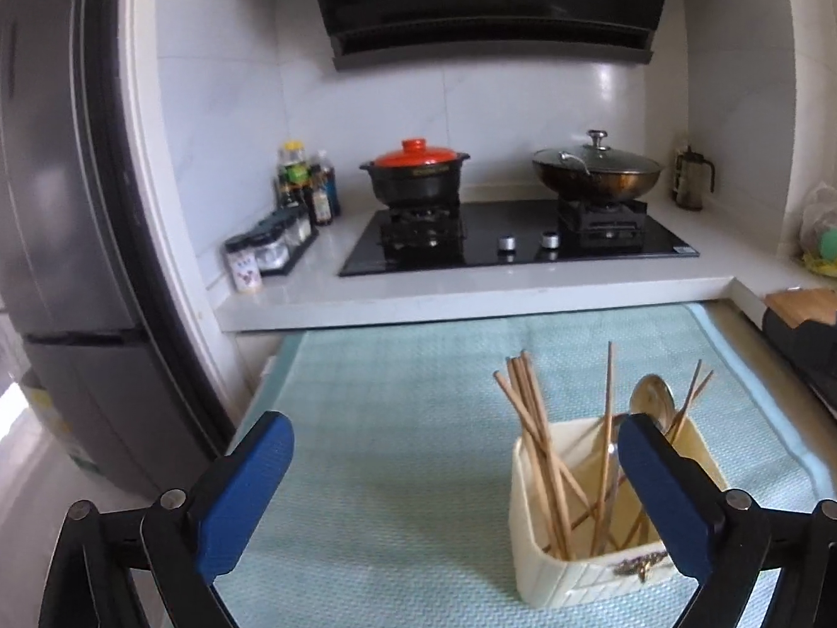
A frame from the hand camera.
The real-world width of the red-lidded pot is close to 203 millimeters.
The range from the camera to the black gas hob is 926 millimeters.
